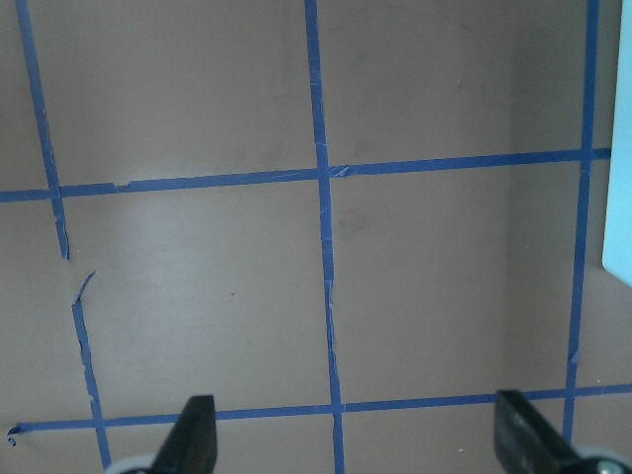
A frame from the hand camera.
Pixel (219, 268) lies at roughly 0.44 metres from the camera.
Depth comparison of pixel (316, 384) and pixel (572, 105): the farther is pixel (316, 384).
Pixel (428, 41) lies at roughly 0.39 metres from the camera.
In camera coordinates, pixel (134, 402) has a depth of 0.47 metres.
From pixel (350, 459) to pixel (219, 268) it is 0.25 metres.
